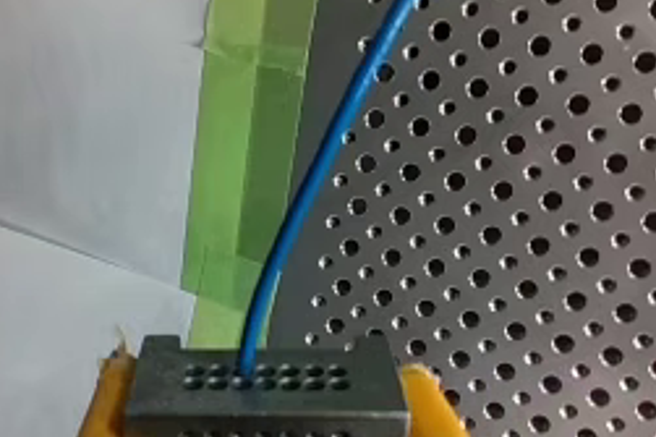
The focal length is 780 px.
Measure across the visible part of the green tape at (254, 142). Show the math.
Real size ≈ 4.7 cm
Edges: (200, 134), (293, 149)
Size in pixels = √((293 - 200)² + (149 - 134)²) = 94 px
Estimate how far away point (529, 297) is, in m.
0.348
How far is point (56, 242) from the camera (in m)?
0.431
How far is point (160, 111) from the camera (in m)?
0.385
